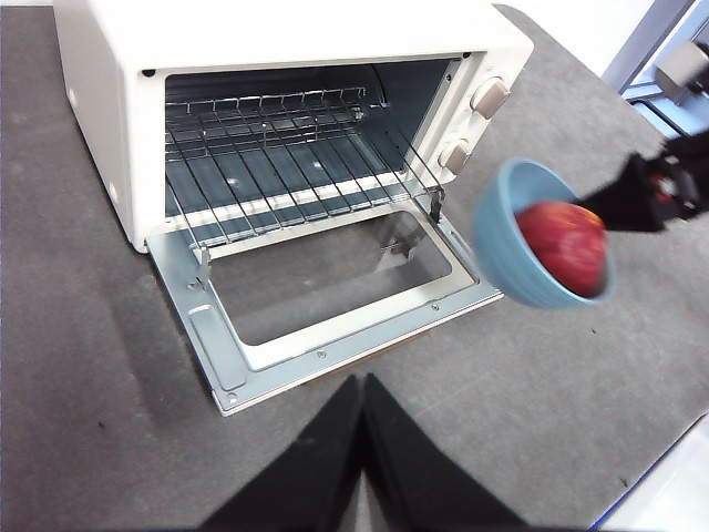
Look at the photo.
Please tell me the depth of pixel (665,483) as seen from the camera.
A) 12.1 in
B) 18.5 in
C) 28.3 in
B) 18.5 in
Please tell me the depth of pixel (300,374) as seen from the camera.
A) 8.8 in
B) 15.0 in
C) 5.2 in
B) 15.0 in
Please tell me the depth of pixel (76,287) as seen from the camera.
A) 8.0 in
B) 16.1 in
B) 16.1 in
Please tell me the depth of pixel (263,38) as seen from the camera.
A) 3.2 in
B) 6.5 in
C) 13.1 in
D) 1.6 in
C) 13.1 in
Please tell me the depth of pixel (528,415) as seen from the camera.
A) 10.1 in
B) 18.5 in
B) 18.5 in
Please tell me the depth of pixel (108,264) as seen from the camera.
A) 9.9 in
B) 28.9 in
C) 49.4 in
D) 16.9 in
D) 16.9 in
